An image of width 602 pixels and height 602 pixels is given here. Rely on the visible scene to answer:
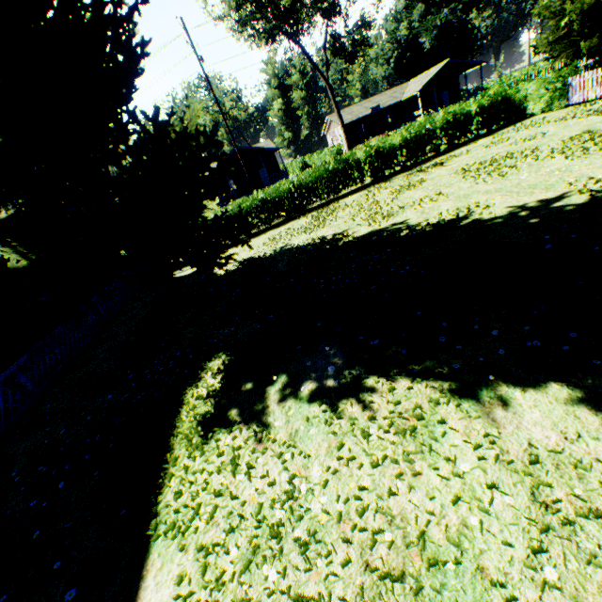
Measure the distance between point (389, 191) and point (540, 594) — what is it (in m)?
14.5

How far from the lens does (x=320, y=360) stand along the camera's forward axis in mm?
5113

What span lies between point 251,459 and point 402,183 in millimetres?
14768

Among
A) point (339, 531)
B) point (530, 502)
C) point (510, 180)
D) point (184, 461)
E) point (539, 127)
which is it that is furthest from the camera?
point (539, 127)

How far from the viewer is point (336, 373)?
4680mm

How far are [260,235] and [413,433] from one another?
15045 millimetres

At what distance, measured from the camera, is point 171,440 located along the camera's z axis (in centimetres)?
461

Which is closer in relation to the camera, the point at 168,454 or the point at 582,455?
the point at 582,455

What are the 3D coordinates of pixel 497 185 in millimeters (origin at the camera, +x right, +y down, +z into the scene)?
(6195, -3640, 9508)

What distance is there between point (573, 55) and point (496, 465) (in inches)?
1051

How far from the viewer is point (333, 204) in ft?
55.7

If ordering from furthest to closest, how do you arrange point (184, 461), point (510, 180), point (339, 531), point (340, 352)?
point (510, 180) → point (340, 352) → point (184, 461) → point (339, 531)

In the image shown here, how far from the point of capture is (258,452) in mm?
3920

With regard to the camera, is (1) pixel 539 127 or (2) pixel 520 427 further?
(1) pixel 539 127

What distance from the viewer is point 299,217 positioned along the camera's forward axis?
682 inches

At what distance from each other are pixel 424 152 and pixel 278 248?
474 inches

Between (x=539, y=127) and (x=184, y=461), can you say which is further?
(x=539, y=127)

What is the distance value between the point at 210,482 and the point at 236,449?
1.56 feet

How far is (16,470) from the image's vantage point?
5.62 meters

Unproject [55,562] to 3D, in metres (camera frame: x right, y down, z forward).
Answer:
(-2.97, 3.15, 3.63)

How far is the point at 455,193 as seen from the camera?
410 inches

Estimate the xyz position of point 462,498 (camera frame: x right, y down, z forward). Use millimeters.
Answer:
(1429, 1745, 2666)

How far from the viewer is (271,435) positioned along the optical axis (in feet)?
13.4
